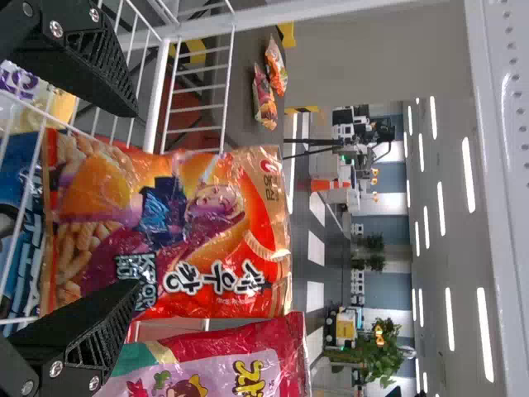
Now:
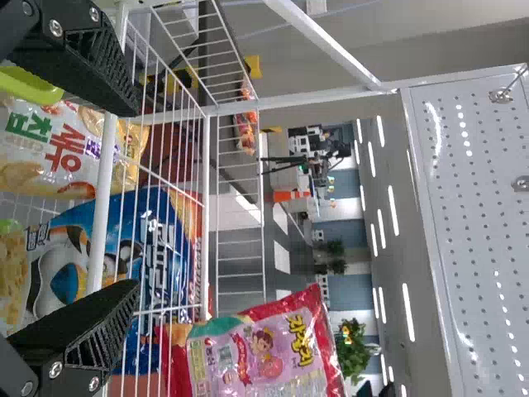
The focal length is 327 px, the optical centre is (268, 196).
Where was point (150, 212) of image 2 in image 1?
hidden
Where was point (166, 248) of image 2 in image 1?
hidden
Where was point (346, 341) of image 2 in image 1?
[378, 342]
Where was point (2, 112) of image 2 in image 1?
out of view
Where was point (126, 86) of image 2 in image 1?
on the gripper
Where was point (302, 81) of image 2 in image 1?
[342, 52]
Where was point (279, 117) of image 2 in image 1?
[316, 95]
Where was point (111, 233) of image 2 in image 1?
out of view
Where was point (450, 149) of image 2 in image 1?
out of view
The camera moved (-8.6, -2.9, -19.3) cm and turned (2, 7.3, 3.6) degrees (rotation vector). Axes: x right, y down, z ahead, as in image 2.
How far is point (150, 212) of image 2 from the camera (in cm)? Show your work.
Same point in image 1: hidden, so can't triangulate
Depth ≈ 48.4 cm
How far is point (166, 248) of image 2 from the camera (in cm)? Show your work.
Same point in image 1: hidden, so can't triangulate
Depth ≈ 48.8 cm
